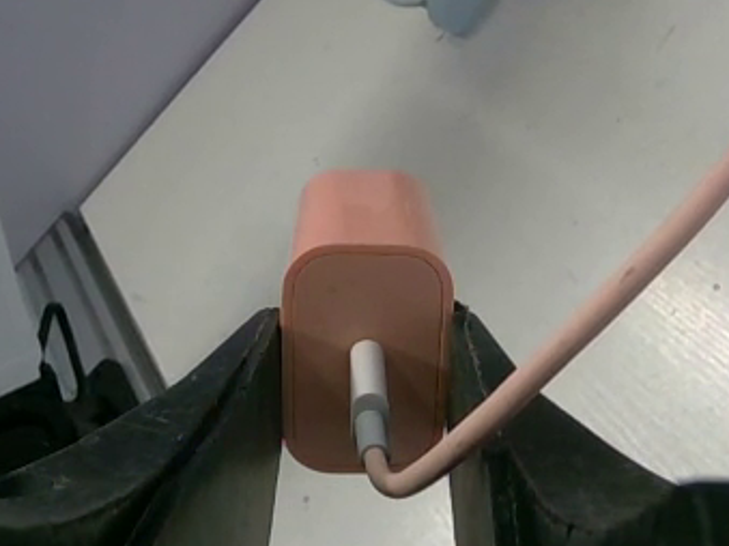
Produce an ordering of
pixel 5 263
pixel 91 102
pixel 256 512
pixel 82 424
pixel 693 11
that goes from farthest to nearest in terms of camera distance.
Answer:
pixel 91 102
pixel 82 424
pixel 693 11
pixel 5 263
pixel 256 512

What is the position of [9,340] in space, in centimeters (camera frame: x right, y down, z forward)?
(-18.8, 3.6, 45.7)

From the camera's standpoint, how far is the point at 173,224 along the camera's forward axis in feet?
2.232

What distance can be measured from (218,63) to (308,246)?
2.129 ft

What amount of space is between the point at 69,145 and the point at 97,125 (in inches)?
1.15

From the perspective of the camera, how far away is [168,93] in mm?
763

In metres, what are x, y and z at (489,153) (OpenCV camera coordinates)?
(0.077, -0.074, 0.518)

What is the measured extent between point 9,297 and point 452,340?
1.239 feet

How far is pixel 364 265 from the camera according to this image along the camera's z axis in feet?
0.428

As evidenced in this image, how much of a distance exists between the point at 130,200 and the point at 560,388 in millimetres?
444

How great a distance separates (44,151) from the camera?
734 mm

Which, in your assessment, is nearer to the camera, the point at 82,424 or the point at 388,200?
the point at 388,200

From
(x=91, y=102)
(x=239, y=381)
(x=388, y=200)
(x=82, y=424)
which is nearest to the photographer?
(x=239, y=381)

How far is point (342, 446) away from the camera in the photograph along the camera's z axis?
0.450 ft

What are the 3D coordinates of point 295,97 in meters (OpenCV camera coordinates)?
(-0.053, -0.137, 0.658)

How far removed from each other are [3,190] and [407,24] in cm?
38.3

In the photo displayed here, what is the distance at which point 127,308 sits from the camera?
2.194 ft

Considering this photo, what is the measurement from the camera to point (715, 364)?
386mm

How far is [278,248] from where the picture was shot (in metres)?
0.596

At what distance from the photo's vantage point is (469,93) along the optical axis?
21.63 inches

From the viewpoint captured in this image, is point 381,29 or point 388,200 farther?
point 381,29

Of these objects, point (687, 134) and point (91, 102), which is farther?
point (91, 102)

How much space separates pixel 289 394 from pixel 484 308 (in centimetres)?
37.8
